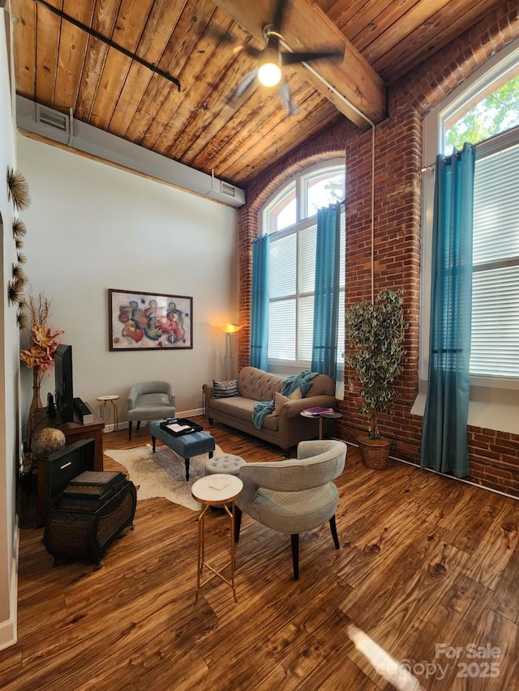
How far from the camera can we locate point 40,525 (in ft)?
7.56

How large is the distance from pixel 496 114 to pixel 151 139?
4.38m

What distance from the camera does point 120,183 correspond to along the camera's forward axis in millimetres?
4617

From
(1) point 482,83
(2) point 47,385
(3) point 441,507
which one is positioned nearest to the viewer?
(3) point 441,507

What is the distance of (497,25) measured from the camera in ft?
8.93

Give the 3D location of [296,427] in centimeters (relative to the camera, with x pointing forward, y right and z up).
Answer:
(370, 46, -103)

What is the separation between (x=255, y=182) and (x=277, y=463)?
5455 mm

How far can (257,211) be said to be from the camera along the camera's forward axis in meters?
5.84

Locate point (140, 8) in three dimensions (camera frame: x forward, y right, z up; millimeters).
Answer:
(2662, -1071, 3040)

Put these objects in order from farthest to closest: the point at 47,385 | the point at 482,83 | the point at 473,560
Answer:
the point at 47,385, the point at 482,83, the point at 473,560

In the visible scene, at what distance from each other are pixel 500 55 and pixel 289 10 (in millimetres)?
2129

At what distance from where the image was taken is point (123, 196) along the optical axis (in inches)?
183

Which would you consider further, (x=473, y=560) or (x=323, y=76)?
(x=323, y=76)

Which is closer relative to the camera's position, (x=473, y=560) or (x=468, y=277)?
(x=473, y=560)

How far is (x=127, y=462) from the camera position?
3.45m

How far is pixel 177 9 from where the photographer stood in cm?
264

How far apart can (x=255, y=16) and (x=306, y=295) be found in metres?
3.27

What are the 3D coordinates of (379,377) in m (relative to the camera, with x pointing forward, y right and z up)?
(3.36, 1.37, -0.36)

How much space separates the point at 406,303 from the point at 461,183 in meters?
1.29

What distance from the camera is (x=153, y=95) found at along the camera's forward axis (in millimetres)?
3619

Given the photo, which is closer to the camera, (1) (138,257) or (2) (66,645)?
(2) (66,645)

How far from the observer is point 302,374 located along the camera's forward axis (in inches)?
169

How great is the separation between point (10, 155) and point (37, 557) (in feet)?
10.2
